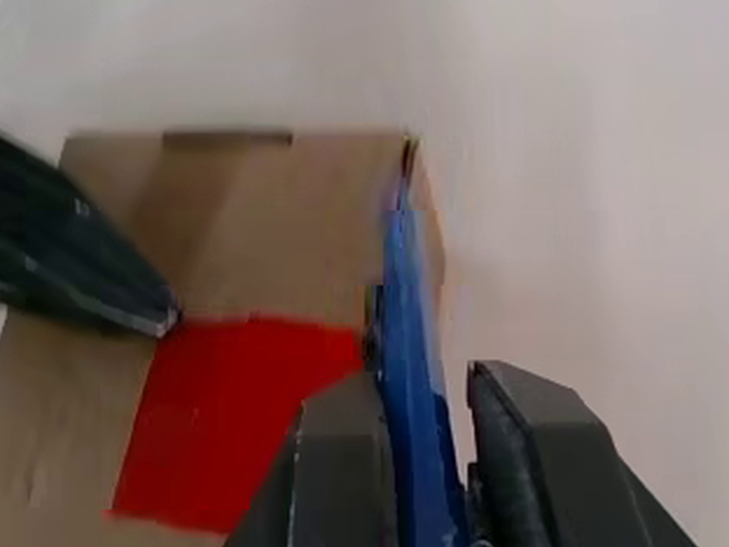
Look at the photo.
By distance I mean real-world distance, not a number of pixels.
How far is the spot at [370, 92] to the spot at [141, 412]?
155 mm

Which of these is closer to the viewer: the spot at [370, 92] or the spot at [297, 506]?
the spot at [297, 506]

is the camera less than 40 mm away from the spot at [510, 522]
Yes or no?
no

